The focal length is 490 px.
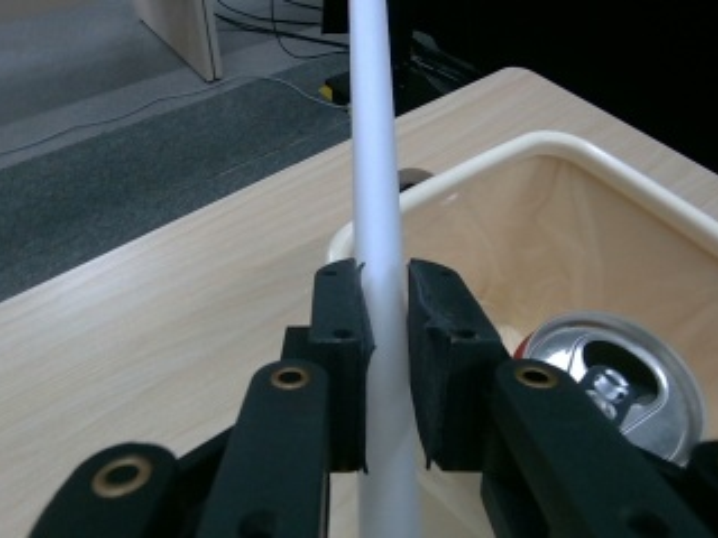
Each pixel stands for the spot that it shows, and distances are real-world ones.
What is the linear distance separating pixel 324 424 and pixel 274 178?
0.378m

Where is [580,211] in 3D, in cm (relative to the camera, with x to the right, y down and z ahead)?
(11.3, -2.9, 25.1)

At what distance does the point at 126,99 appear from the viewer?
1.525 meters

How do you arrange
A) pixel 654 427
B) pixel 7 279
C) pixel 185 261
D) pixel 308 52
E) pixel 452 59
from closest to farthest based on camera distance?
pixel 654 427
pixel 185 261
pixel 7 279
pixel 452 59
pixel 308 52

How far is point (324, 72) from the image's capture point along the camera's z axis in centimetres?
168.9

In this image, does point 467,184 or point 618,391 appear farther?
point 467,184

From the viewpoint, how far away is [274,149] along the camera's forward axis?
142.5 cm

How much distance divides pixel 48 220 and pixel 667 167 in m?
1.296

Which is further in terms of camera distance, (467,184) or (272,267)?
(272,267)

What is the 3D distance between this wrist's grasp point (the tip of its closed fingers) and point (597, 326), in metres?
0.092

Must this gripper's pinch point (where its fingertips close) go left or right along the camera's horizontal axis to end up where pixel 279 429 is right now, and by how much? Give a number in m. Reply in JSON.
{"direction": "left", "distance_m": 0.016}

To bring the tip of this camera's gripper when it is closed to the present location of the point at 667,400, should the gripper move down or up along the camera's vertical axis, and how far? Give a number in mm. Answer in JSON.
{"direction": "down", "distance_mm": 33}

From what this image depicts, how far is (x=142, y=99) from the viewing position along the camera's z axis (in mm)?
1531

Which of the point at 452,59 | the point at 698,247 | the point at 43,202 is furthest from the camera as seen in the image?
the point at 452,59

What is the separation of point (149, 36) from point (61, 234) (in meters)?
0.971

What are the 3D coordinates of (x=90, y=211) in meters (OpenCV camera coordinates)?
(-0.688, -0.147, 1.225)

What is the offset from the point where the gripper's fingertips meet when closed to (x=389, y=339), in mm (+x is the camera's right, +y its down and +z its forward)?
(0, 7, -14)

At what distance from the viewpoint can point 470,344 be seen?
0.076 meters

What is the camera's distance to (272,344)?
0.322 metres

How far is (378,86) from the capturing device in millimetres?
138

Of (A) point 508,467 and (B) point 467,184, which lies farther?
(B) point 467,184

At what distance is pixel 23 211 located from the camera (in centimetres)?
120.8

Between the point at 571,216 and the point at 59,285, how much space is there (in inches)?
13.15

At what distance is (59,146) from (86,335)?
4.312 ft

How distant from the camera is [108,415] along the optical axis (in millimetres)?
284

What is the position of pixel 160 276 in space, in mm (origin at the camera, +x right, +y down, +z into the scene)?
(-144, 6, 348)

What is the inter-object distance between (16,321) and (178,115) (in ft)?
4.337
